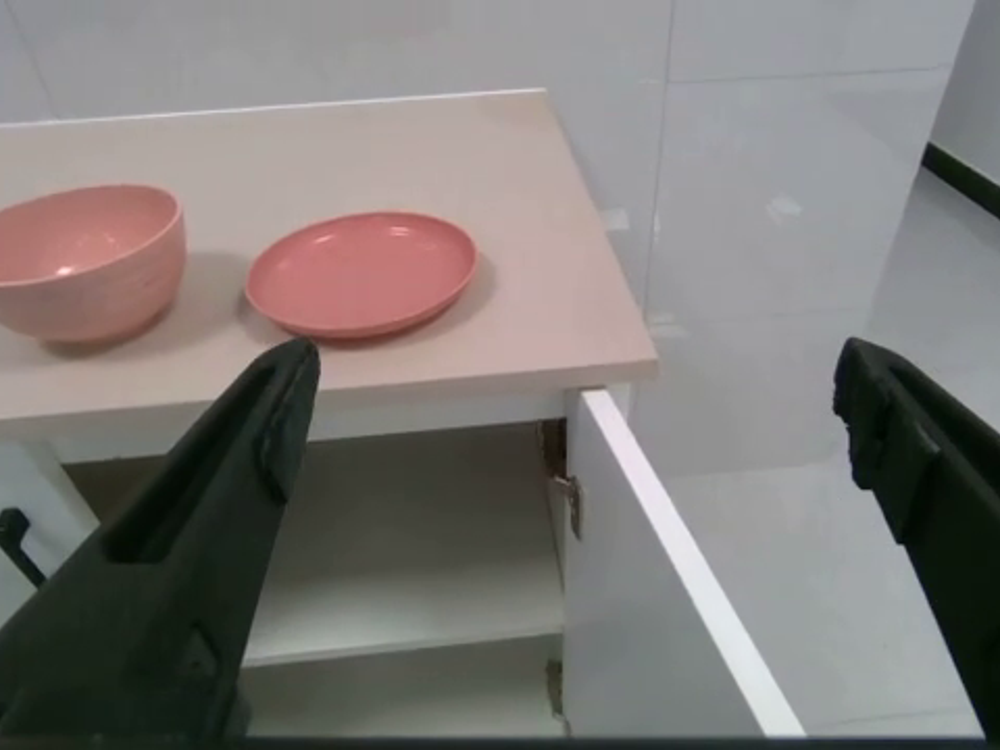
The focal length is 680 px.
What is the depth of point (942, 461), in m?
0.090
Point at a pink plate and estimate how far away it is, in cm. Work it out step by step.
Position in the image: (367, 271)
Opposite edges: (246, 286), (476, 265)
Span in the image = √((476 - 246)² + (286 - 265)²) = 231 px
True span ≈ 16.7 cm
Depth = focal length × true span / span in the image = 680 × 16.7 / 231 = 49.2 cm
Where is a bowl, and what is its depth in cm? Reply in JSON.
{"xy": [63, 288], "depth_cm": 40.3}
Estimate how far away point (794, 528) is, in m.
1.197
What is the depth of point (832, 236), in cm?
111.3
